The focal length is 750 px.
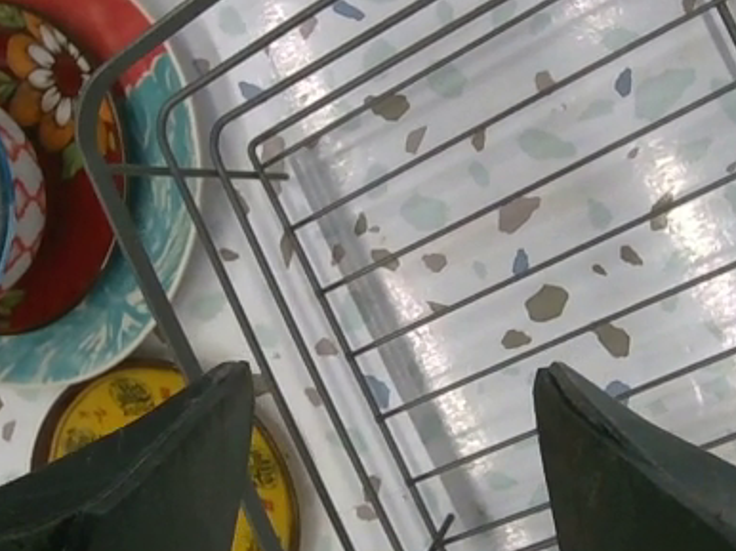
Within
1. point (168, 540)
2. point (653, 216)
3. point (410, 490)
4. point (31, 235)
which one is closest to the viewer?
point (168, 540)

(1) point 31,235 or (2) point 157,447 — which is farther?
(1) point 31,235

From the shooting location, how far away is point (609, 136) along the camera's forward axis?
0.306 metres

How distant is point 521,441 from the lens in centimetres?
33.0

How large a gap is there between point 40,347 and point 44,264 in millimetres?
43

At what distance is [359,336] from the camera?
348 millimetres

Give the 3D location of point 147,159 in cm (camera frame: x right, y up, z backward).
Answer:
(-10.3, 5.4, -35.7)

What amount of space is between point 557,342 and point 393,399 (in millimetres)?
80

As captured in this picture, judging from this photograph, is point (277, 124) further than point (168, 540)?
Yes

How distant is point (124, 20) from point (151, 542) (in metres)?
0.305

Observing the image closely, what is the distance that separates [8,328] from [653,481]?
354 mm

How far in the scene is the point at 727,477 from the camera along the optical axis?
8.5 cm

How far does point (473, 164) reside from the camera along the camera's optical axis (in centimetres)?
32.4

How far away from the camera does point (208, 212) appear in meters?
0.365

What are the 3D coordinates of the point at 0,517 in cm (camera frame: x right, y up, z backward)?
(-3.5, -2.3, -7.3)

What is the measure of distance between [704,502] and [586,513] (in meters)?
0.031

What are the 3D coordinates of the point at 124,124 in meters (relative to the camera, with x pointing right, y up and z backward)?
(-0.114, 0.071, -0.358)

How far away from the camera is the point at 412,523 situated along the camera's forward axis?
350 millimetres

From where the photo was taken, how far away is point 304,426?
0.361m

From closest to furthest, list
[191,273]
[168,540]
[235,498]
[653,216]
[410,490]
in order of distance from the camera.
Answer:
1. [168,540]
2. [235,498]
3. [653,216]
4. [410,490]
5. [191,273]

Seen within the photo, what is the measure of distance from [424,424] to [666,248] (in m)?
0.131

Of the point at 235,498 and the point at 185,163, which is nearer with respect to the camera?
the point at 235,498

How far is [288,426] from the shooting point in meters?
0.329
